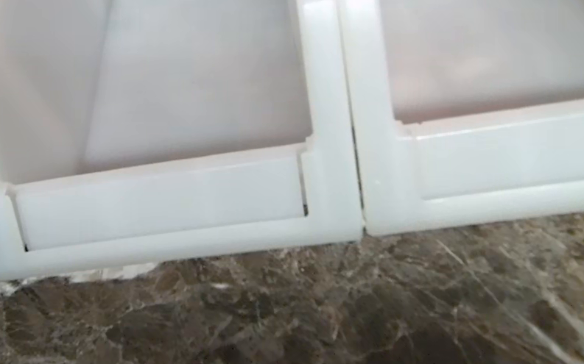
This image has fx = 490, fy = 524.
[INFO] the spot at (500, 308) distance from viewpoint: 17 cm
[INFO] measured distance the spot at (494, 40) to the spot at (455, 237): 9 cm
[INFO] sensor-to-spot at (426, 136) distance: 14 cm
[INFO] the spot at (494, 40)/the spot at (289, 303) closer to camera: the spot at (289, 303)
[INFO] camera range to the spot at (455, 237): 18 cm
